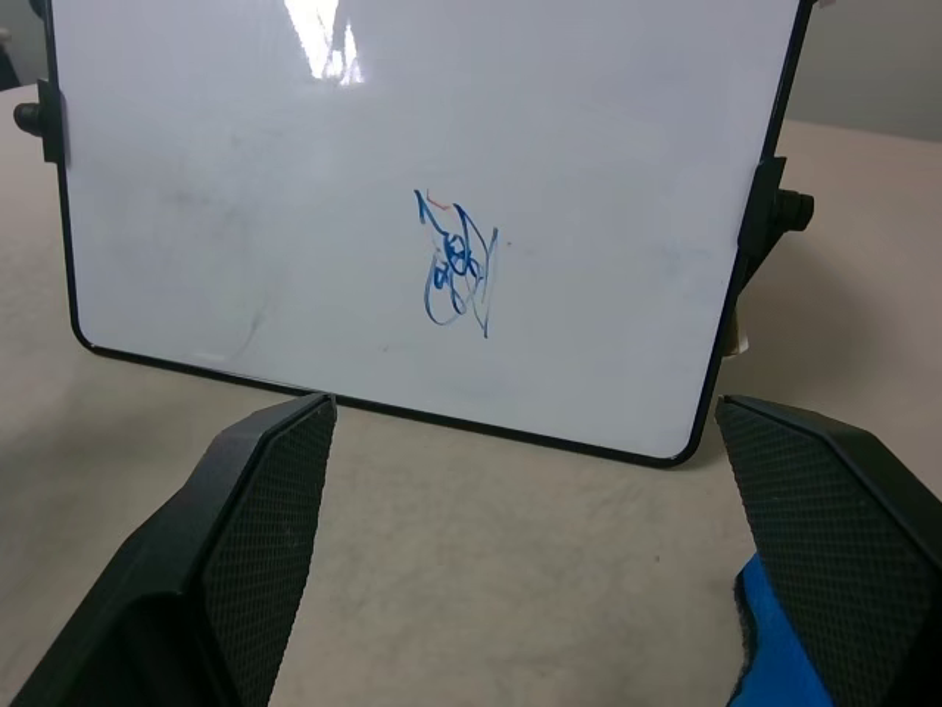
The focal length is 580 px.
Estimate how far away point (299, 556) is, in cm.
8.1
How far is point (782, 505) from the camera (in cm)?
8.2
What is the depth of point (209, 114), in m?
0.226
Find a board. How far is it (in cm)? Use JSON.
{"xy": [296, 193], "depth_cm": 22.7}
